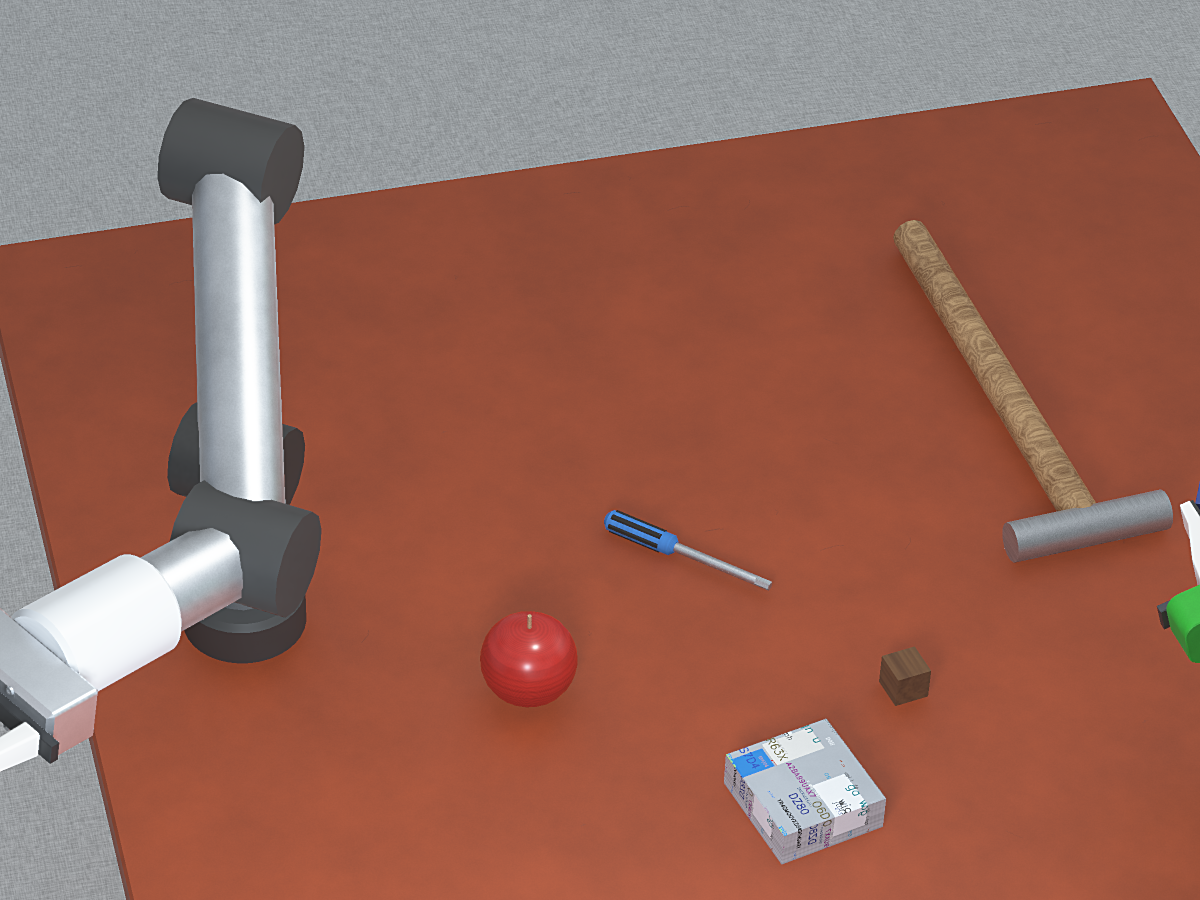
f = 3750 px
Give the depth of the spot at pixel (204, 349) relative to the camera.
2.08 meters
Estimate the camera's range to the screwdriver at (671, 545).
2.44 meters
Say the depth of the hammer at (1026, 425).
2.51 meters
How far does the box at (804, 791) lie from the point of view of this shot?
2.26 meters
